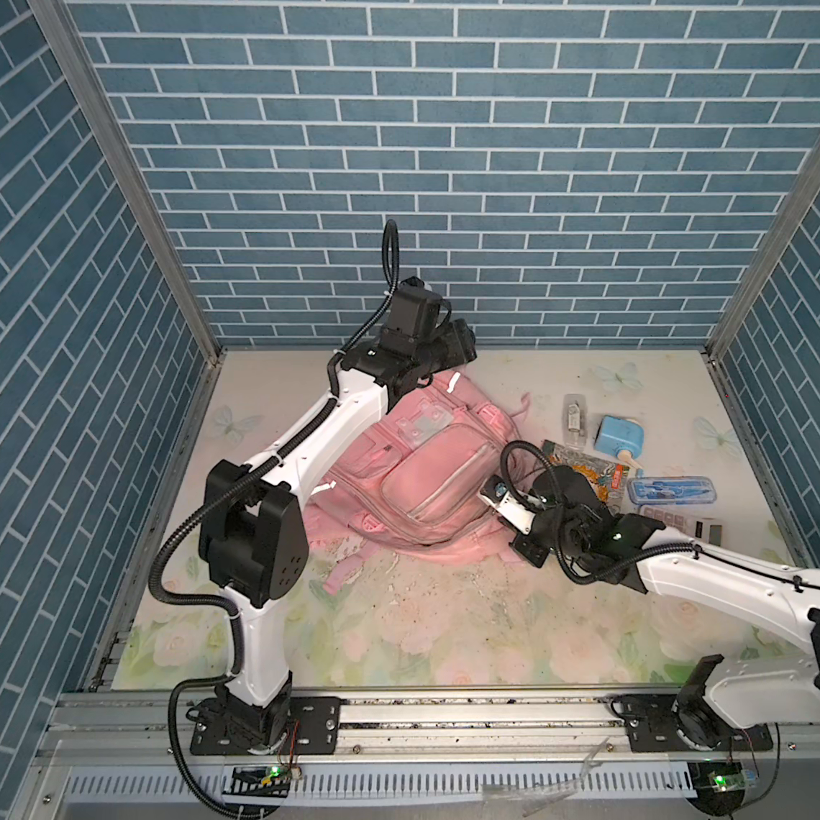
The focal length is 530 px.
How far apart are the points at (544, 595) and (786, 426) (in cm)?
59.4
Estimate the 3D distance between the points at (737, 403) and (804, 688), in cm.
81.8
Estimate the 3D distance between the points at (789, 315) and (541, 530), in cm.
69.5
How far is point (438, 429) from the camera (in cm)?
103.5
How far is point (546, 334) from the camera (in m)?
1.254
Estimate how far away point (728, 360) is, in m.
1.248
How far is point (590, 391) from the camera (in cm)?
116.4
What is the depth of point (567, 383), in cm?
117.5
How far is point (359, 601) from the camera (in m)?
0.871
